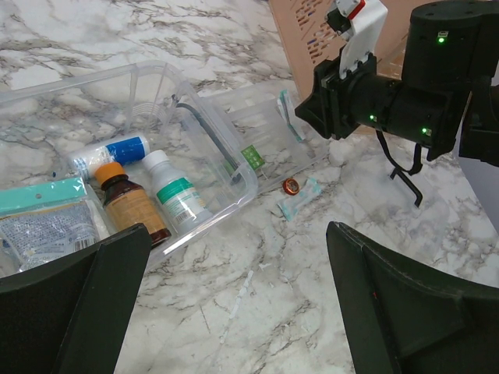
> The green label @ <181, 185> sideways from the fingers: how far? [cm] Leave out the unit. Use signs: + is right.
-6.9
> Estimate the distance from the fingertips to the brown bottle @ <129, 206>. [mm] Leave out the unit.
190
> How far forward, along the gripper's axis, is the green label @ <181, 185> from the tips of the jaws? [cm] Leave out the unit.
13.8
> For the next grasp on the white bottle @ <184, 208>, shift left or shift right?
left
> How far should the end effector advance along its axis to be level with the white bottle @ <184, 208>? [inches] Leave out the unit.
4.5
